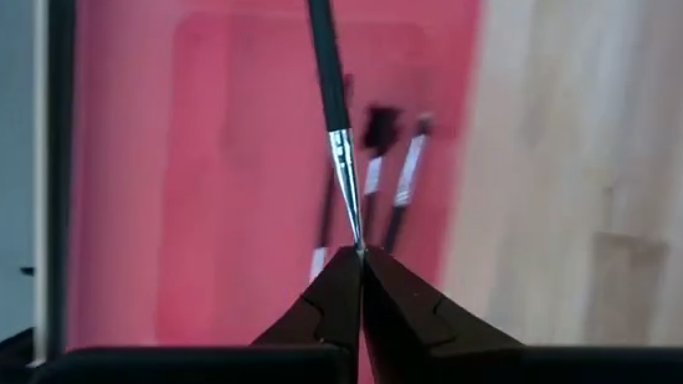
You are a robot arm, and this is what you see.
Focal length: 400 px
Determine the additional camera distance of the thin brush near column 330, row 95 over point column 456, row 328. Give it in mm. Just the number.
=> 34
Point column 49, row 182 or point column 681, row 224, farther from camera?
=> point column 49, row 182
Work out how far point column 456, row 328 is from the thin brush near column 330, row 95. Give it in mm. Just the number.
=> 60
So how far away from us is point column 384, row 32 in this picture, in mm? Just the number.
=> 235
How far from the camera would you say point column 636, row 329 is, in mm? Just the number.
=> 232
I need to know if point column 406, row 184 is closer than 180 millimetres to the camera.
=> no
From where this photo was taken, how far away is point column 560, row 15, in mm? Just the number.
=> 222
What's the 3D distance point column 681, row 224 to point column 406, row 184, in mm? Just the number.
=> 149
